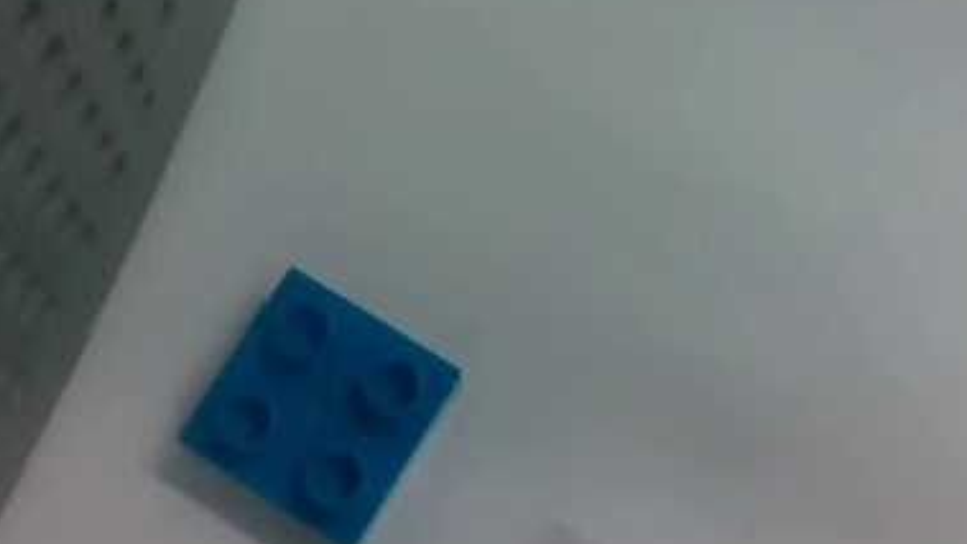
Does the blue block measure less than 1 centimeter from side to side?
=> no
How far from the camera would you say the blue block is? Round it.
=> 23 centimeters
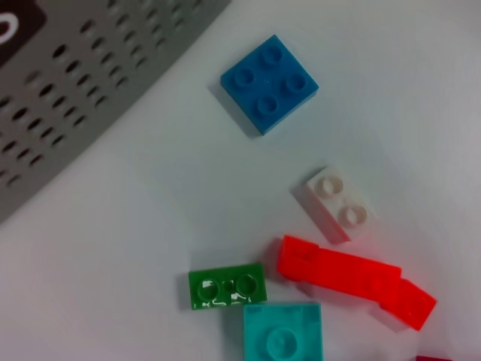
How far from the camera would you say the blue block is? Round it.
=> 20 centimeters
